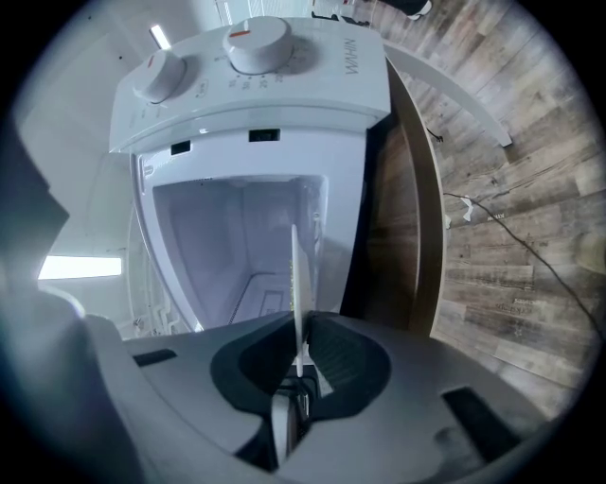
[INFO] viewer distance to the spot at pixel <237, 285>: 0.336 m
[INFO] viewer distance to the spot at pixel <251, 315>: 0.310 m
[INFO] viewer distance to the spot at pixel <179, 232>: 0.145 m
